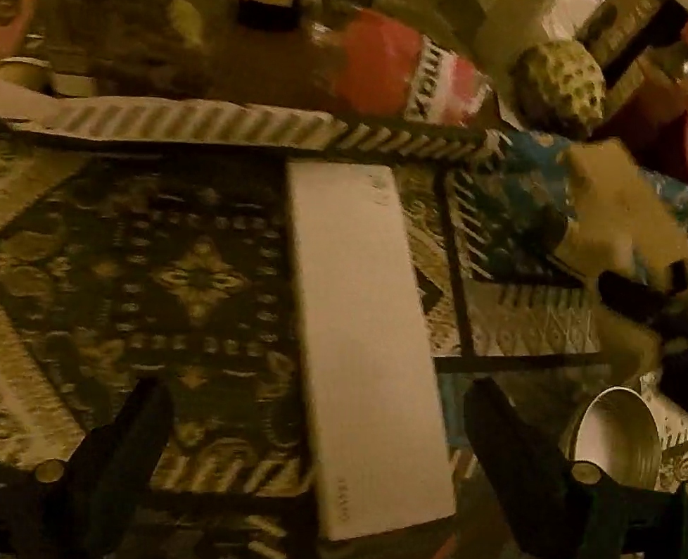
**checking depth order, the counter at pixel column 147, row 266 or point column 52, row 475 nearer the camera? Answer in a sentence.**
In the depth comparison of the counter at pixel column 147, row 266 and point column 52, row 475, the closer one is point column 52, row 475.

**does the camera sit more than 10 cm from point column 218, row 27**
Yes

